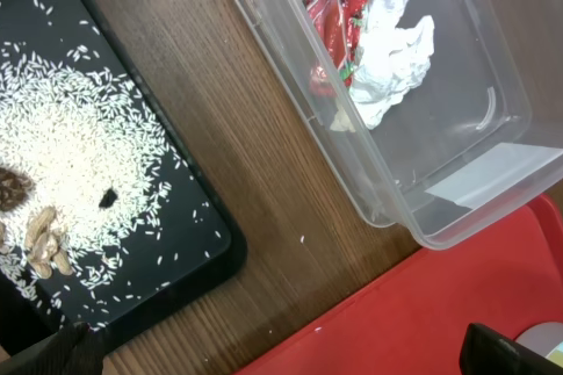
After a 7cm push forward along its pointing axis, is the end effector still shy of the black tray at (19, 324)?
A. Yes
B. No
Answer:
A
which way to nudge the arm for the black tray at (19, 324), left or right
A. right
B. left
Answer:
B
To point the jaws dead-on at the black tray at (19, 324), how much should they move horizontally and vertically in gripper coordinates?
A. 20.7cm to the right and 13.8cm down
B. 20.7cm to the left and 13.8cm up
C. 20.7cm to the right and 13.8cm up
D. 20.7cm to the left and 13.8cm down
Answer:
D
